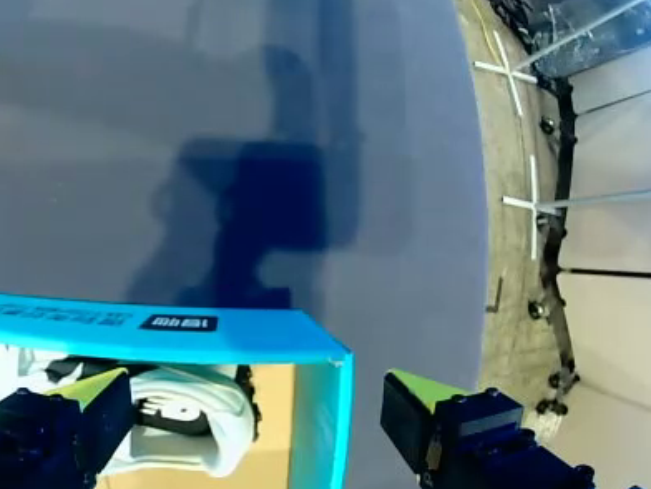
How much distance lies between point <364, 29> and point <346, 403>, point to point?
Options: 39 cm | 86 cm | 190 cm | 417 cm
39 cm
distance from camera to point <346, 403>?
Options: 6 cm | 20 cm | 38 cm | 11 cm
20 cm
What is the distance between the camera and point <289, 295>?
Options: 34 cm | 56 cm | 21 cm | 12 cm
34 cm
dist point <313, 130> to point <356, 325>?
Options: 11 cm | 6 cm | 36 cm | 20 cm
20 cm
